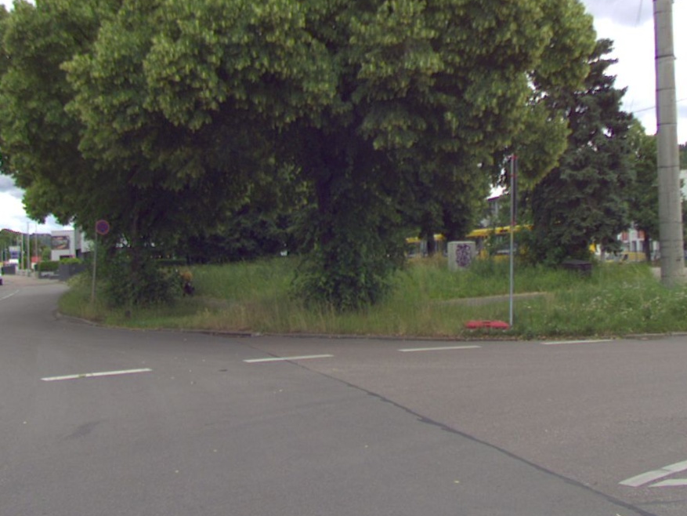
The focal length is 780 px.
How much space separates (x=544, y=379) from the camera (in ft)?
32.0

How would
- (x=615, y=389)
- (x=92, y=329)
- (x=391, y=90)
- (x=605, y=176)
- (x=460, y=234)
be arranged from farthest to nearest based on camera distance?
(x=460, y=234), (x=605, y=176), (x=92, y=329), (x=391, y=90), (x=615, y=389)

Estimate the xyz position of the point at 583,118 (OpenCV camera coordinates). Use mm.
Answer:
(9240, -5251, 30746)

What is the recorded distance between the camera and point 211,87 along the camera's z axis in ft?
46.1

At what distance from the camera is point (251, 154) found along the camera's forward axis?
21668 millimetres

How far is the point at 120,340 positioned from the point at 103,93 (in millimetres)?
5539

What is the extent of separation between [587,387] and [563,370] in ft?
5.48

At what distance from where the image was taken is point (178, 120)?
14256 millimetres

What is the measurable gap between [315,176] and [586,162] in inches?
685

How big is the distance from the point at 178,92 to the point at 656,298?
11.5 meters

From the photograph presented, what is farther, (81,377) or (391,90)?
(391,90)

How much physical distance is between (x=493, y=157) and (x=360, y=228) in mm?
3719

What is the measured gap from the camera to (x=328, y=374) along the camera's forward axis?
10.6m

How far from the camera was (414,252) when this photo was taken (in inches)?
1395

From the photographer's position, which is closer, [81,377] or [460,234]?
[81,377]

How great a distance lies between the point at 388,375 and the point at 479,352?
11.4 feet

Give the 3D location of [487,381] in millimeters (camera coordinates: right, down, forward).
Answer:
(1770, 1480, 9857)

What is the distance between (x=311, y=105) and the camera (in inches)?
594

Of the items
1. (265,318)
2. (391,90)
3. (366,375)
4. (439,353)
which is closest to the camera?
(366,375)

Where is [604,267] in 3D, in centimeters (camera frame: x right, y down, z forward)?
(1067, 37, 3300)

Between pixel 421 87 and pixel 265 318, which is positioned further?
pixel 265 318

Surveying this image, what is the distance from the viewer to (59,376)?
11.0 metres

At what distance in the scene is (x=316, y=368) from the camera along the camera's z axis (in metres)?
11.5
